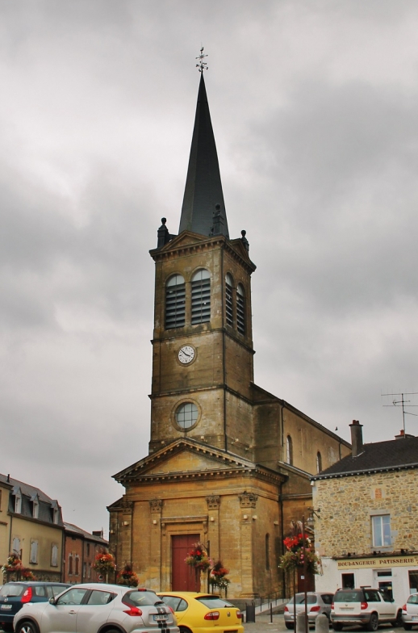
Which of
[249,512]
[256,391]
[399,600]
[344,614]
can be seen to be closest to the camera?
[344,614]

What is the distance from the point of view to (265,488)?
4291 cm

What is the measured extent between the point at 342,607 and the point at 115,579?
49.1 ft

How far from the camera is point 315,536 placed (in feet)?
122

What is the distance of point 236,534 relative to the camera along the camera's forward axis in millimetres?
40844

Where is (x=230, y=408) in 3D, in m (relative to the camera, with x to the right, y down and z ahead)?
(1.25, 5.36, 45.22)

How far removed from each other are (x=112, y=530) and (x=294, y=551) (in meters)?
20.2

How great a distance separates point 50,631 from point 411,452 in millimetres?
24810

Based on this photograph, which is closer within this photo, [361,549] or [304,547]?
[304,547]

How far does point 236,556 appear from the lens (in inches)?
1588

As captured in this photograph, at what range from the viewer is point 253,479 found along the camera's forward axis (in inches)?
1636

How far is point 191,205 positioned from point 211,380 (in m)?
12.7

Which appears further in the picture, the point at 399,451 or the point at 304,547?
the point at 399,451

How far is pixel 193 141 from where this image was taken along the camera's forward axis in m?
55.2

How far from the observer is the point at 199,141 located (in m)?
54.6

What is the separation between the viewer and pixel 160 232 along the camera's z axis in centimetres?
5099

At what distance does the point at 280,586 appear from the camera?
42349 millimetres

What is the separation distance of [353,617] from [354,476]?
10687mm

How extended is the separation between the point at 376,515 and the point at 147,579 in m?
14.1

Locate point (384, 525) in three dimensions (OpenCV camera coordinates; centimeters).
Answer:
(806, 957, 3537)

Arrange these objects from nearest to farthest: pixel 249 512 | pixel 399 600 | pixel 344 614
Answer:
pixel 344 614 → pixel 399 600 → pixel 249 512

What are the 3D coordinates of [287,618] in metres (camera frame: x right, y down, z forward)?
(2.85, 10.89, 27.63)

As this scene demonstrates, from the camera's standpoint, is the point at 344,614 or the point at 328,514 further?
the point at 328,514
